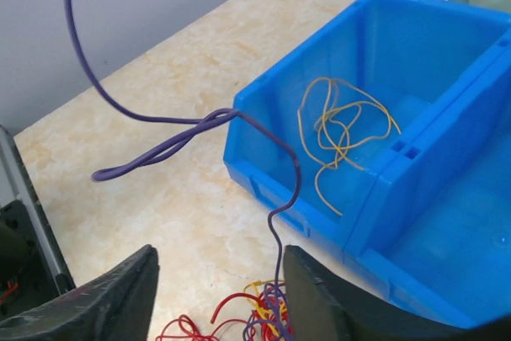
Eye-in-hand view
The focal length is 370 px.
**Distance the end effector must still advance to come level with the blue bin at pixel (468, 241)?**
Around 10 cm forward.

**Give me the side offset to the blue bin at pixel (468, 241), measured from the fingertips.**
Roughly 21 cm right for the blue bin at pixel (468, 241).

